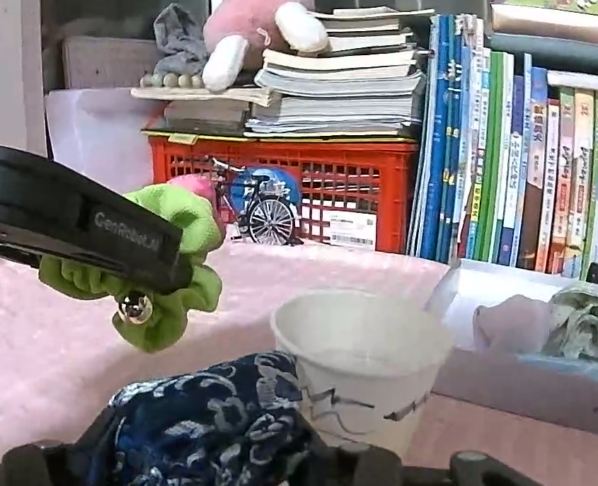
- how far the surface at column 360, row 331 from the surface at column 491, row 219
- 16.5 inches
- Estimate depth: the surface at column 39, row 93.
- 22.9 inches
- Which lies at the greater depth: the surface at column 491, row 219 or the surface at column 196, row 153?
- the surface at column 196, row 153
